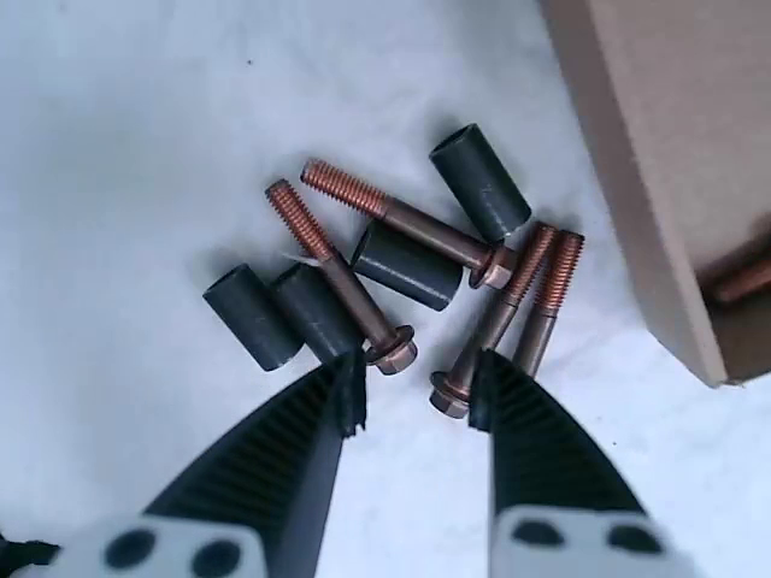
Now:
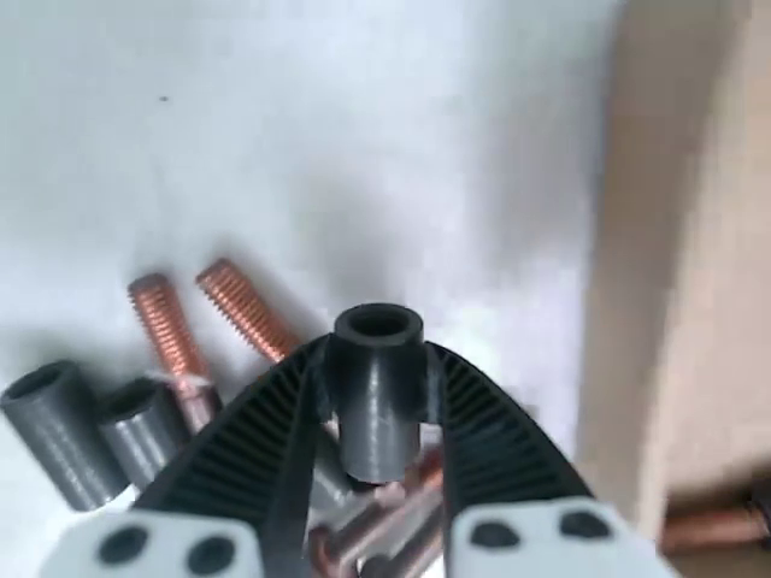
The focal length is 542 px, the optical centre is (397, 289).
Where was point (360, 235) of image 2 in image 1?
[397, 104]
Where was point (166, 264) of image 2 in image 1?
[280, 173]
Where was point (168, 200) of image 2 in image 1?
[267, 125]
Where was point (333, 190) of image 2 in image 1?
[369, 79]
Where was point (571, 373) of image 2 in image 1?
[585, 157]
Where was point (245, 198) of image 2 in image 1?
[314, 105]
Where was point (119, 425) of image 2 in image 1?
[286, 289]
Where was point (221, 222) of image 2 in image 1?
[304, 129]
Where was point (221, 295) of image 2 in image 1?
[321, 177]
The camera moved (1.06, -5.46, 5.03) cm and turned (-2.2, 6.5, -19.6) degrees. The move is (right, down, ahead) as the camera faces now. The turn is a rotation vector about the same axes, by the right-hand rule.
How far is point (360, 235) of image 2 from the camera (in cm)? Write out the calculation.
Same point in image 1: (397, 104)
Lens distortion: small
Corrected for the turn = (397, 104) rotated by (2.2, -6.5, 19.6) degrees = (403, 81)
Shift in y = 81 - 235 = -154 px
Pixels from centre = 81 - 289 = -208 px
Depth = (focal length · move down - pixels from centre · move ahead) / shift = (542 · (-5.46) - (-208) · 5.03) / (-154) = (-2959.32 - (-1046.24)) / (-154) = -1913.08 / (-154) = 12.4 cm
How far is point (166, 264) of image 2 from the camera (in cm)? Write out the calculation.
Same point in image 1: (280, 173)
Lens distortion: small
Corrected for the turn = (280, 173) rotated by (2.2, -6.5, 19.6) degrees = (265, 103)
Shift in y = 103 - 264 = -161 px
Pixels from centre = 103 - 289 = -186 px
Depth = (focal length · move down - pixels from centre · move ahead) / shift = (542 · (-5.46) - (-186) · 5.03) / (-161) = (-2959.32 - (-935.58)) / (-161) = -2023.74 / (-161) = 12.6 cm
